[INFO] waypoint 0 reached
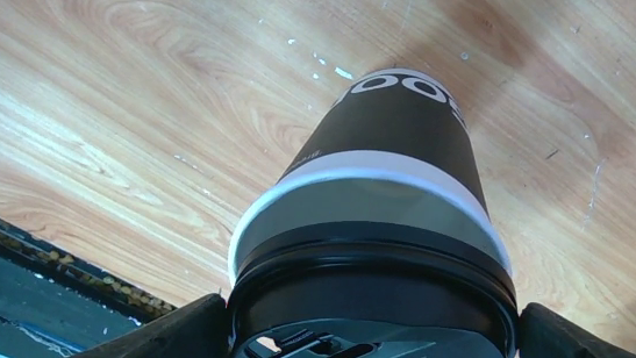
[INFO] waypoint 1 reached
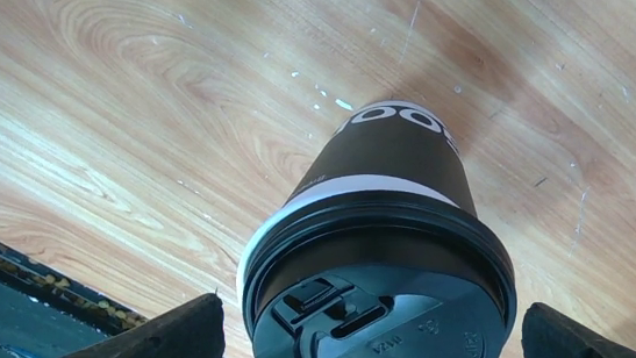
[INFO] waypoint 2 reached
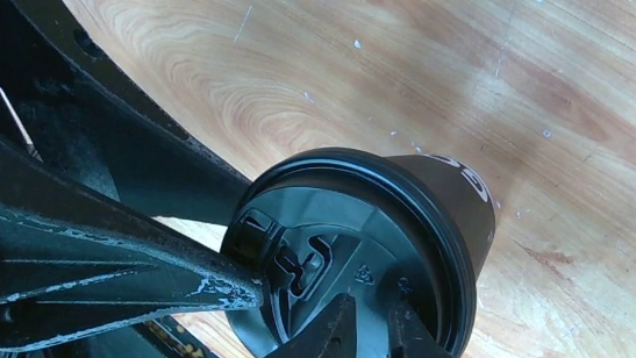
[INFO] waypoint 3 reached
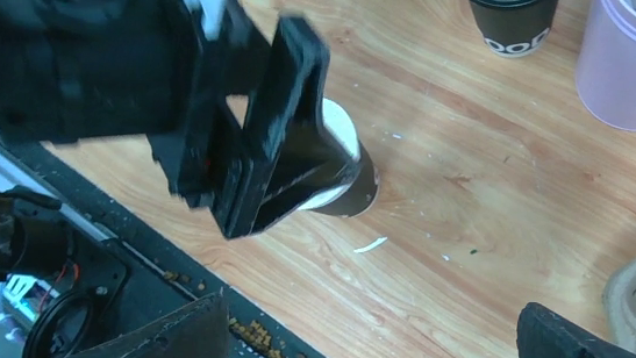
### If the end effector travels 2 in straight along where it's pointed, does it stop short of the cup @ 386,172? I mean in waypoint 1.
No

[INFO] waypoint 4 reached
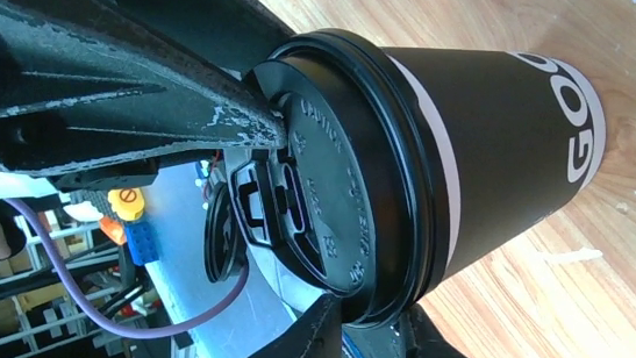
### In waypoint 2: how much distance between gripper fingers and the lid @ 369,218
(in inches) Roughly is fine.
About 1 in

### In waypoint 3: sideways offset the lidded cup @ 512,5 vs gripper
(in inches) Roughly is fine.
4 in right

